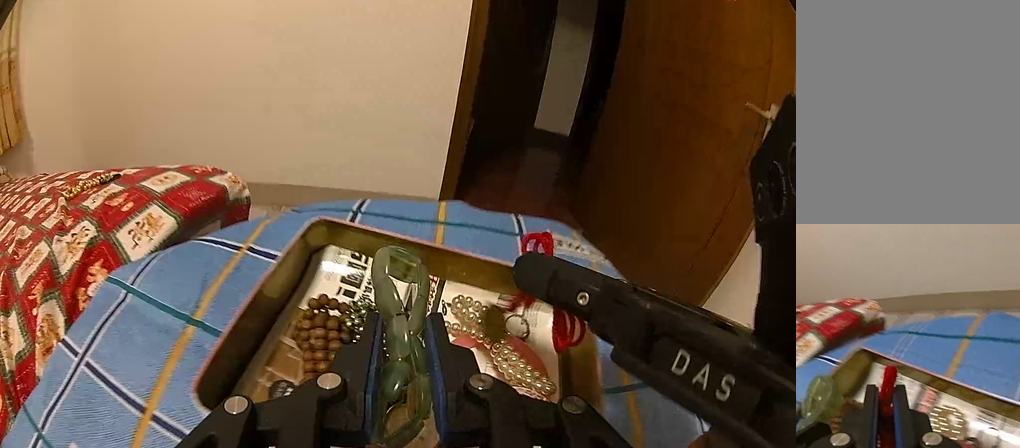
Pixel (911, 264) farther than the tin seen at (1015, 409) by in inches?
Answer: 47.9
What is the depth value of pixel (1013, 369) in inches?
Answer: 7.9
Pixel (950, 370) or pixel (870, 227): which one is farther away from the camera?
Answer: pixel (870, 227)
Of pixel (849, 441) and pixel (998, 278), which has the smaller depth?
Answer: pixel (849, 441)
the depth at pixel (950, 304) in inches?
Answer: 56.8
